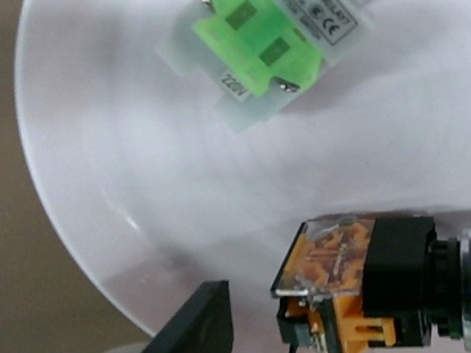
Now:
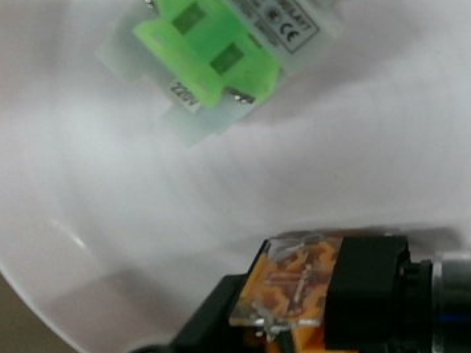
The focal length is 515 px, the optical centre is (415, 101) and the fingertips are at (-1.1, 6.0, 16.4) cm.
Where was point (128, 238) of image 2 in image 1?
[178, 222]
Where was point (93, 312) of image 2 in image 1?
[147, 290]
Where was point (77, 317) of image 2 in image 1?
[134, 294]
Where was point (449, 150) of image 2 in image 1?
out of view
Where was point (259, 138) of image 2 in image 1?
[298, 127]
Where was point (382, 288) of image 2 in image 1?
[414, 261]
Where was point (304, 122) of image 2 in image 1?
[339, 112]
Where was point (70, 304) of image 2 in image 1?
[127, 281]
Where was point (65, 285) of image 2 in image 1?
[123, 265]
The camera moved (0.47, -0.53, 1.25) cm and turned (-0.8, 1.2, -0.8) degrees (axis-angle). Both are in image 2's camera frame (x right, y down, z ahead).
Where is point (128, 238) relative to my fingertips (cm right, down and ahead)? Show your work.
Same point in image 1: (178, 222)
Lens distortion: small
Without the rotation = (178, 222) rotated by (0.8, -1.2, 0.8) degrees = (164, 212)
Disparity in x = 164 - 128 = 36 px
Pixels from centre = 164 - 415 = -251 px
Depth = (focal length × move right - pixels from centre × move ahead) / disparity = (515 × 0.47 - (-251) × 1.25) / 36 = (242.05 - (-313.75)) / 36 = 555.8 / 36 = 15.4 cm
Right of the camera = (x - centre x) × depth / focal length = (128 - 415) × 15.4 / 515 = -8.6 cm
Down from the camera = (y - centre y) × depth / focal length = (238 - 101) × 15.4 / 515 = 4.1 cm
Offset = (right, down, depth) - fingertips = (-8.6, 4.1, 15.4) - (-1.1, 6.0, 16.4) = (-7.5, -1.9, -1.0) cm
Would the fingertips close on that exact spot? no
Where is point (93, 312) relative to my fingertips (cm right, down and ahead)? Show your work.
Same point in image 1: (147, 290)
Lens distortion: small
Without the rotation = (147, 290) rotated by (0.8, -1.2, 0.8) degrees = (132, 280)
Disparity in x = 132 - 93 = 39 px
Pixels from centre = 132 - 415 = -283 px
Depth = (focal length × move right - pixels from centre × move ahead) / disparity = (515 × 0.47 - (-283) × 1.25) / 39 = (242.05 - (-353.75)) / 39 = 595.8 / 39 = 15.3 cm
Right of the camera ≈ -9.7 cm
Down from the camera ≈ 6.4 cm
Offset = (right, down, depth) - fingertips = (-9.7, 6.4, 15.3) - (-1.1, 6.0, 16.4) = (-8.6, 0.4, -1.1) cm
Would the fingertips close on that exact spot? no
